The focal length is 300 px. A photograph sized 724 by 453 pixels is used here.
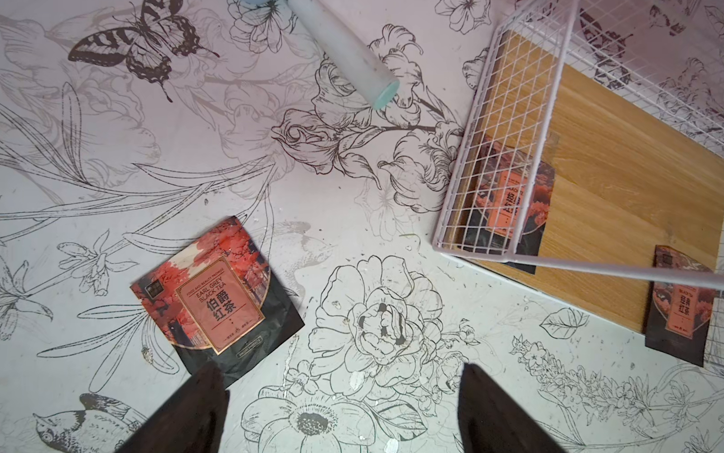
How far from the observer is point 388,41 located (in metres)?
0.243

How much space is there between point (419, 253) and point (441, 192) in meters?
0.051

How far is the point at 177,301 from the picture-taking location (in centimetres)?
19.6

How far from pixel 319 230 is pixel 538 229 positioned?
0.598 feet

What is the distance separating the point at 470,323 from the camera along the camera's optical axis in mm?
263

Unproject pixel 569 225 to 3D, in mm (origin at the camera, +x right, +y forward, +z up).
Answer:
(178, 275, 2)

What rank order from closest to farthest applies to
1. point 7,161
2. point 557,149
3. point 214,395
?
1. point 214,395
2. point 7,161
3. point 557,149

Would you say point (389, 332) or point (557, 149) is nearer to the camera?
point (389, 332)

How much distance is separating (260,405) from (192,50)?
23.8 cm

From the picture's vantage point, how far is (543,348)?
283 mm

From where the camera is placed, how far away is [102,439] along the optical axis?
7.44 inches

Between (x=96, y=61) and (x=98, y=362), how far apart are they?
0.183m

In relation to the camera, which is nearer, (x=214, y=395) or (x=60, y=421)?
(x=214, y=395)

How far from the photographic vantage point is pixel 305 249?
224 millimetres

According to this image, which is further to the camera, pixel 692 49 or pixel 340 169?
pixel 692 49

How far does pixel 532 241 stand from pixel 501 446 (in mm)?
218

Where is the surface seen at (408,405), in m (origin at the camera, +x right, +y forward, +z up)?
(0.035, 0.248, -0.129)

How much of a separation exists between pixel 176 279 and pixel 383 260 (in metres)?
0.147

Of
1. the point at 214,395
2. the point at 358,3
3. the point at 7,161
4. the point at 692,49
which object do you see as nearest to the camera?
the point at 214,395

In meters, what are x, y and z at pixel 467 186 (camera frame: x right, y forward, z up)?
(0.083, 0.248, 0.031)

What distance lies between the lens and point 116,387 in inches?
7.50

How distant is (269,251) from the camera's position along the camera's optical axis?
216 mm

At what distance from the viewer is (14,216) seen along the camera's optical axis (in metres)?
0.174
